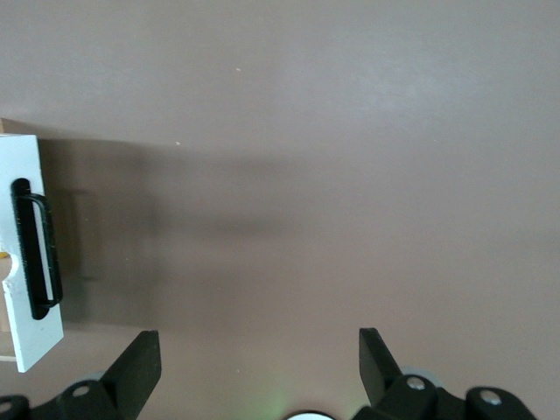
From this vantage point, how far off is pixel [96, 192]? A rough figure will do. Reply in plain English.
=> 23 inches or so.
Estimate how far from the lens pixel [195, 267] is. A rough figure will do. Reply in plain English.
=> It's roughly 24 inches from the lens.
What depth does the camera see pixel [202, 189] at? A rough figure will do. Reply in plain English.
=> Depth: 22 inches.
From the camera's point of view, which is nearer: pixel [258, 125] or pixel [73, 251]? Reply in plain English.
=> Pixel [258, 125] is the nearer one.
